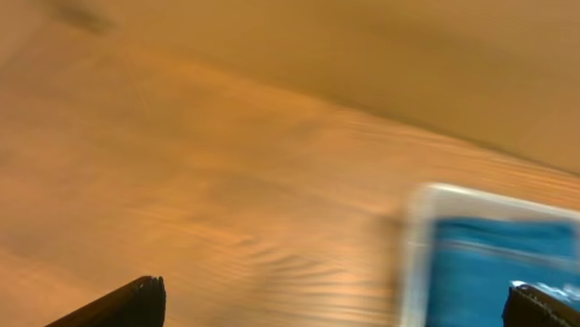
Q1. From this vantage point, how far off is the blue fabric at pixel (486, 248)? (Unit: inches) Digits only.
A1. 16.5

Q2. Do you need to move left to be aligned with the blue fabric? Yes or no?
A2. No

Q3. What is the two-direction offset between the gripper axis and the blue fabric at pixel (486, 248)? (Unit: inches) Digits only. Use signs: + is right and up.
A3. (6.8, -7.7)

